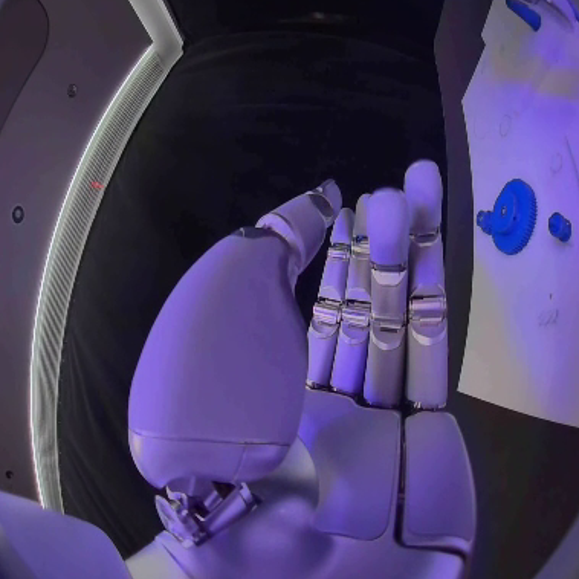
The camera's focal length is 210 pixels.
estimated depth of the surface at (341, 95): 75 cm
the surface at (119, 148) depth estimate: 105 cm
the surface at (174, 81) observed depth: 108 cm
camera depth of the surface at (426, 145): 63 cm
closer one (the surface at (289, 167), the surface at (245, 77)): The surface at (289, 167)
